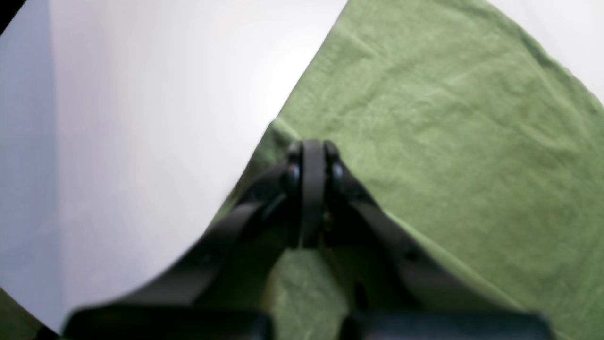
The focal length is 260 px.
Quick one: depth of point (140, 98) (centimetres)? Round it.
18 centimetres
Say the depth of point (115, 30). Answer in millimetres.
190 millimetres
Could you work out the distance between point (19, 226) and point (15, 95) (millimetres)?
92 millimetres
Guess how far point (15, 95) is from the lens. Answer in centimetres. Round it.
17 centimetres
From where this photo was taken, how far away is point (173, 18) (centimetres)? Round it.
20 centimetres
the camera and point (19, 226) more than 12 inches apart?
no
